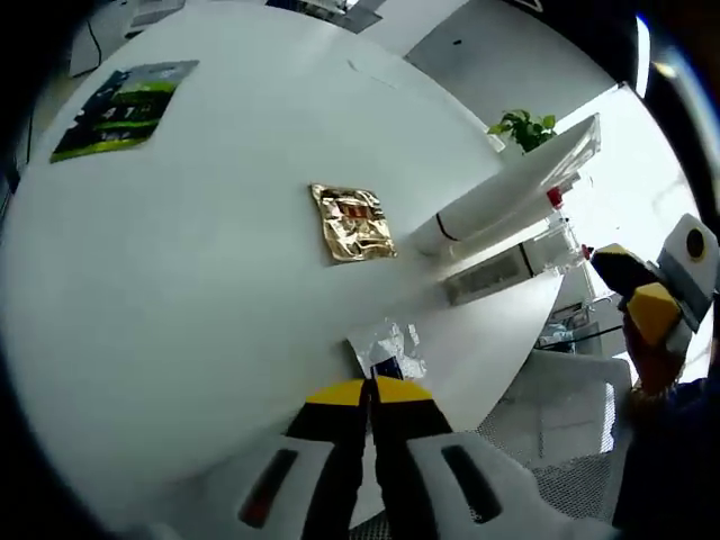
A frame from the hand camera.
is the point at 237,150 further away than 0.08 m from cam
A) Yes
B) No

A) Yes

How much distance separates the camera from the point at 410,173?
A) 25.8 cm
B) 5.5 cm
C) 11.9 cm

A) 25.8 cm

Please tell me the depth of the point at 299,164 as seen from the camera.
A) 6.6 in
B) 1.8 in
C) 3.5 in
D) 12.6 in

A) 6.6 in

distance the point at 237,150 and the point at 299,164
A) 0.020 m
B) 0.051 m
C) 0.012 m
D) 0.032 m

B) 0.051 m

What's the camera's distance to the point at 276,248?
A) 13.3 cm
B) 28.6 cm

A) 13.3 cm

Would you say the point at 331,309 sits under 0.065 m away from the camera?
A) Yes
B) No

B) No

